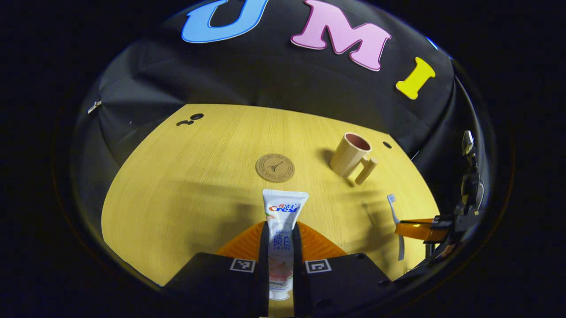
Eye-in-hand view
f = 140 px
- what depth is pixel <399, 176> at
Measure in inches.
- 16.1 inches
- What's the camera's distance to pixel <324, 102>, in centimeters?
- 52.9 centimeters
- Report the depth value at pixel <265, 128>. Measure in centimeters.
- 44.3 centimeters
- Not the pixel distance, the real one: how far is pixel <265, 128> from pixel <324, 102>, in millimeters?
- 296 millimeters
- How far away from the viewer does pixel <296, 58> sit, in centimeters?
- 35.8 centimeters
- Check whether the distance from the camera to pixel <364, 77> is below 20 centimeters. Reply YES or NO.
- NO
